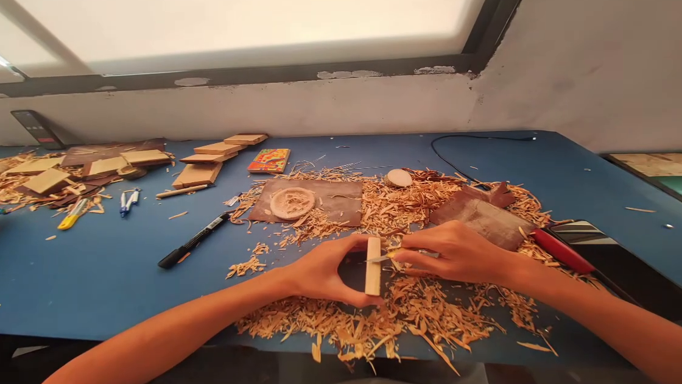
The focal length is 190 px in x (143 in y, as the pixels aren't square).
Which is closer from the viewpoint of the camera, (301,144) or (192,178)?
(192,178)

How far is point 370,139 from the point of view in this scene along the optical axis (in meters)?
0.582

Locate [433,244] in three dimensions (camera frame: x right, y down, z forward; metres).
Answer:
(0.107, 0.080, 0.234)

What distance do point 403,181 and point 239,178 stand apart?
403mm

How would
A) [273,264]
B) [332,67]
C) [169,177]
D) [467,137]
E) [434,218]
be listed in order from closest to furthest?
[273,264], [434,218], [332,67], [169,177], [467,137]

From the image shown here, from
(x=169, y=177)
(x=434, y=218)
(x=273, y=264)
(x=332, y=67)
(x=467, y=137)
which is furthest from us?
(x=467, y=137)

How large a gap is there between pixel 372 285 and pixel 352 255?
10.5 cm

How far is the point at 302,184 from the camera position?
443 mm

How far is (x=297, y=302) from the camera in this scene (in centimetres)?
29.4

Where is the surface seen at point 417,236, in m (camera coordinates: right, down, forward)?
(0.097, 0.074, 0.252)

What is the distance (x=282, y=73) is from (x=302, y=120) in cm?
17.7

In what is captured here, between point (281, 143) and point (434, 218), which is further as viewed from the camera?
point (281, 143)

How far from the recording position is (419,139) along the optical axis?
0.557 m

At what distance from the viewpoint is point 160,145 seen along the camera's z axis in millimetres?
598

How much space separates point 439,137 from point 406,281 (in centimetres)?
51.5

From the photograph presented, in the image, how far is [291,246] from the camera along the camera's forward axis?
35.1 cm

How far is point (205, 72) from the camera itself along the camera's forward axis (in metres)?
0.433

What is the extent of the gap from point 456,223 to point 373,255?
0.125 m

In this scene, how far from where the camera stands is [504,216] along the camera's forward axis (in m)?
0.348

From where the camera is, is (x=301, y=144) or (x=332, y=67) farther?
(x=301, y=144)

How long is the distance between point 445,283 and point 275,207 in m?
0.333

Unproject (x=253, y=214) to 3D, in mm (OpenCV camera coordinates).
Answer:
(-179, 59, 398)

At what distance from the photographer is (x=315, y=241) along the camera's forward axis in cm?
35.5
